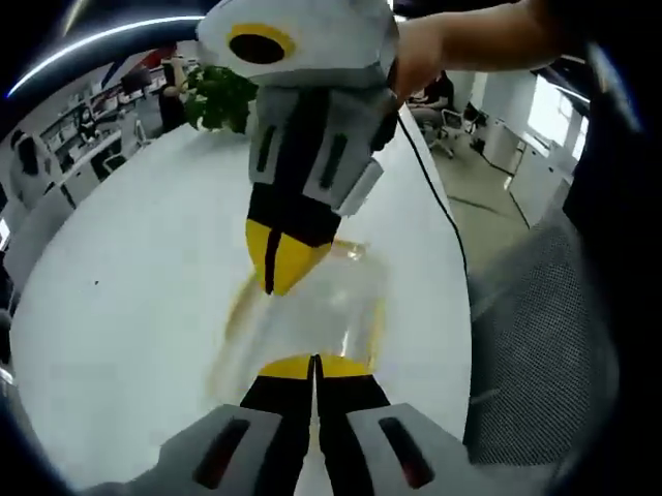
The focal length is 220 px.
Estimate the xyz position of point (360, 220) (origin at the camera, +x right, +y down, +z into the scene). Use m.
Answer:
(0.057, -0.046, 0.338)

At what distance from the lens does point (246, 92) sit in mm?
447

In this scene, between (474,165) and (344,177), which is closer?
(344,177)

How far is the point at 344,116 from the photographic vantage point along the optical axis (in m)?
0.09

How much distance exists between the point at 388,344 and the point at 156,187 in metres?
0.61

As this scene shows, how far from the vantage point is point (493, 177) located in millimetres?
2385

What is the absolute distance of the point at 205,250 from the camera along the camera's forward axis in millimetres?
292

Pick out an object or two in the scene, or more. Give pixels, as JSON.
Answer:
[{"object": "white round table", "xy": [134, 301]}]

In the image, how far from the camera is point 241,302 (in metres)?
0.24

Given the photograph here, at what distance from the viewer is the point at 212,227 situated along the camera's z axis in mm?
323

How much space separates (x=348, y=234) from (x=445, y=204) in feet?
0.74

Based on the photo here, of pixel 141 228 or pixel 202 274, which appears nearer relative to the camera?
pixel 202 274

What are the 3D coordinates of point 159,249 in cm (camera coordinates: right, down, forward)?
(-27.4, -0.1, 29.2)

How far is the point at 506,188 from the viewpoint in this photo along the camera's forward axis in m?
2.22

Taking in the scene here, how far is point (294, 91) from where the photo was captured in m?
0.09

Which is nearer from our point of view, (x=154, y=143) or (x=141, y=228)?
(x=141, y=228)

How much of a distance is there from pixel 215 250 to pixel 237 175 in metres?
0.22

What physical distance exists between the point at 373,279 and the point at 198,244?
0.26 meters
